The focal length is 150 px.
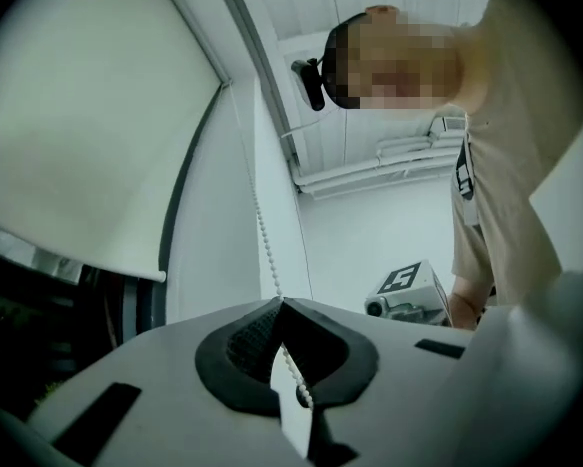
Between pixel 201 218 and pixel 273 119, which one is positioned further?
pixel 273 119

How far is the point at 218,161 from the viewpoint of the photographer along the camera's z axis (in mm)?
375

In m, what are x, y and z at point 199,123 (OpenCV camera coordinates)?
(-0.358, -0.434, 0.449)

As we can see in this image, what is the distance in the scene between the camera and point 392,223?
5.683 ft

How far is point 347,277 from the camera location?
162.7 cm

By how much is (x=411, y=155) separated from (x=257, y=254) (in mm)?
2170

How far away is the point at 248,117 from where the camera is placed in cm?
42.5

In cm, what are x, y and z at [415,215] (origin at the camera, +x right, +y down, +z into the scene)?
(164.2, -21.8, 170.1)

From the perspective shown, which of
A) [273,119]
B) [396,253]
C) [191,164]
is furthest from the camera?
[396,253]

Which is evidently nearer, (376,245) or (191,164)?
(191,164)

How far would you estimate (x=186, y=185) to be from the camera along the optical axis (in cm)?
37.6

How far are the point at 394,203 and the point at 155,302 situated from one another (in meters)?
2.351

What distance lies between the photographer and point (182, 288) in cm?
26.6

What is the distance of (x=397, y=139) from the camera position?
1561mm

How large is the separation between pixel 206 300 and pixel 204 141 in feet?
1.744

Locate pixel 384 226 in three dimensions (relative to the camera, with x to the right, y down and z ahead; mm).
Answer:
(1159, -78, 1741)

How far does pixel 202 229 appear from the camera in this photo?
304 millimetres

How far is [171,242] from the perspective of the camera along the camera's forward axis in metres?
0.303

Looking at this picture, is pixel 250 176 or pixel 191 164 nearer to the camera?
pixel 250 176

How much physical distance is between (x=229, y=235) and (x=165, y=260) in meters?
0.169

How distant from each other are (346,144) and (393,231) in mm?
1219

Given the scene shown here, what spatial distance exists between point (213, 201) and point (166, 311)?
27.6 centimetres

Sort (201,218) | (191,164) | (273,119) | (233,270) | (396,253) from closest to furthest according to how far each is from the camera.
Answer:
(233,270) → (201,218) → (191,164) → (273,119) → (396,253)
